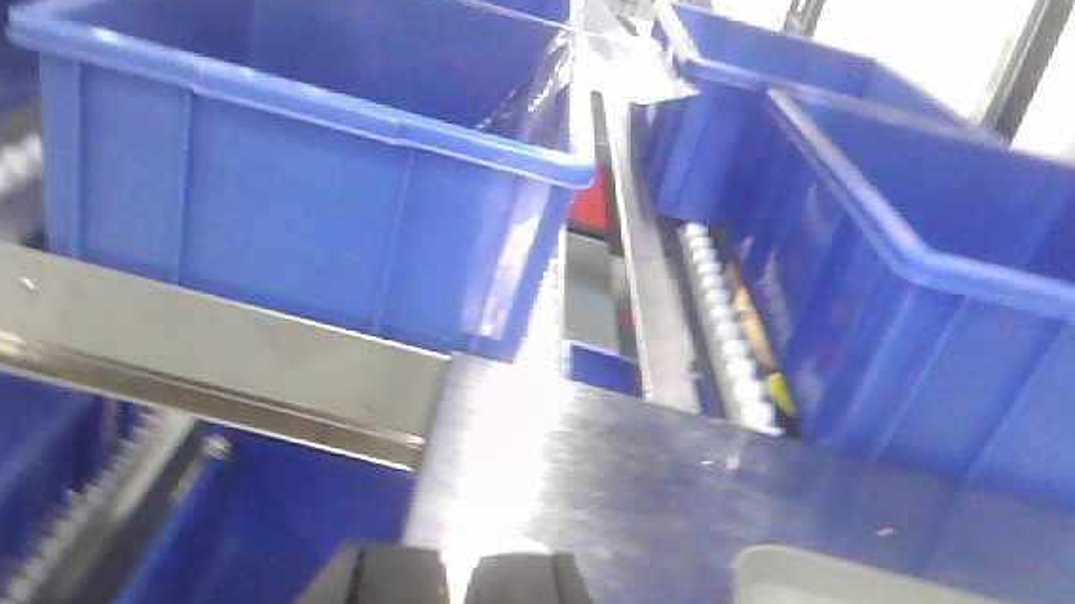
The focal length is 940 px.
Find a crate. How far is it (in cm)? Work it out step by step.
Position in the image: (270, 145)
Opposite edges: (43, 70), (568, 203)
Apparent size = sqrt((568 - 43)^2 + (203 - 70)^2) = 542 px
True size: about 31.2 cm
Distance from the camera = focal length * true size / apparent size = 940 * 31.2 / 542 = 54.1 cm
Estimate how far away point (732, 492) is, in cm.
51.3
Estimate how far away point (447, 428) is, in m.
0.50
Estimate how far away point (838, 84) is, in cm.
115.4
